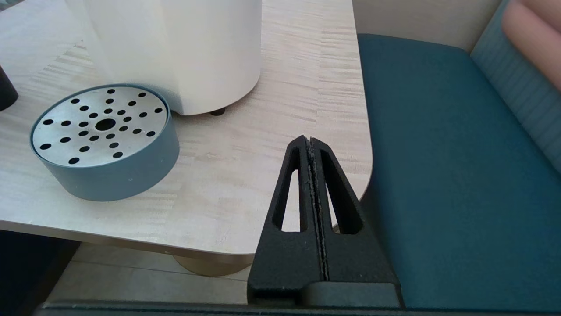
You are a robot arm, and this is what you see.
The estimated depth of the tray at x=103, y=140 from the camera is 10.1 inches.
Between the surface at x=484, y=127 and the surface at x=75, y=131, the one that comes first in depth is the surface at x=75, y=131.
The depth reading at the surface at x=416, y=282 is 20.3 inches.
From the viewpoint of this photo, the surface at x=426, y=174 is 27.1 inches away.
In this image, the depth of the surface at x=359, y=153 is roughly 13.0 inches.
